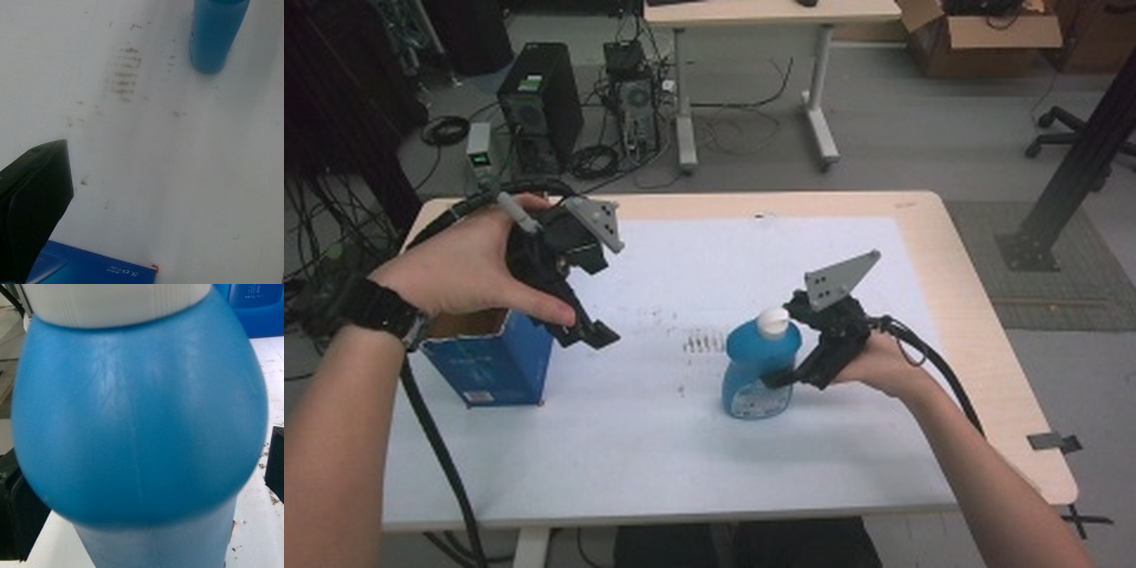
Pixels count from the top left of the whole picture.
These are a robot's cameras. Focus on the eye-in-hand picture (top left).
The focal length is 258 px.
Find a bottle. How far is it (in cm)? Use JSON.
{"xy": [215, 32], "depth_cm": 22.2}
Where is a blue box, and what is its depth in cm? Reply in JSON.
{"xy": [87, 269], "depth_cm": 26.7}
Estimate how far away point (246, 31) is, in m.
0.327
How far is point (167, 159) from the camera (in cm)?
31.8
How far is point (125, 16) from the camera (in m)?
0.341
